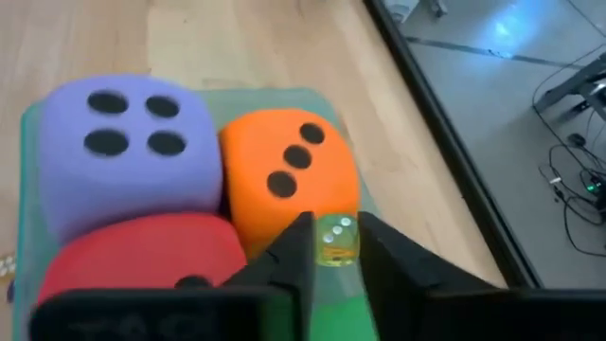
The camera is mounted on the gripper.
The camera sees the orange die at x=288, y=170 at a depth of 0.170 m.
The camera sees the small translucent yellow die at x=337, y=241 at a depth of 0.094 m.
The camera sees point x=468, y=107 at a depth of 1.927 m.
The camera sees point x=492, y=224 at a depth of 0.304 m.
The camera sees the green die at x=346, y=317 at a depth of 0.199 m.
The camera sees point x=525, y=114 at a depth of 2.091 m.
